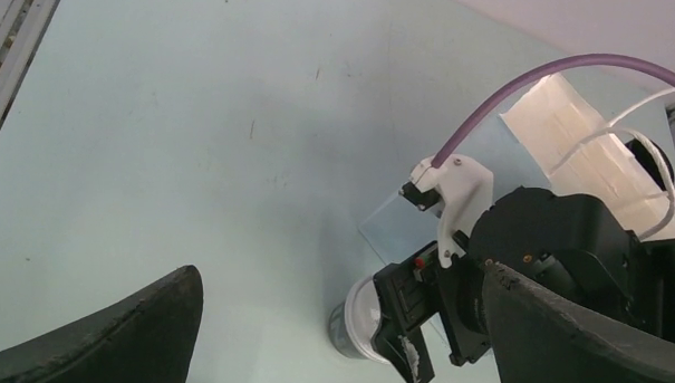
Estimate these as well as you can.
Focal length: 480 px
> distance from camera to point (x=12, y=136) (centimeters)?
49.0 centimeters
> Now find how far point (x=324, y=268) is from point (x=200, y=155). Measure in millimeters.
194 millimeters
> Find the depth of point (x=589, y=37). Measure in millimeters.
923 millimeters
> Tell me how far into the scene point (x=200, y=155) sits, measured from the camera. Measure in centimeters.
55.9 centimeters
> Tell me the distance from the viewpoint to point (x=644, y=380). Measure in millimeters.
66 millimeters
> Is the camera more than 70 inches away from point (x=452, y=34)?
no
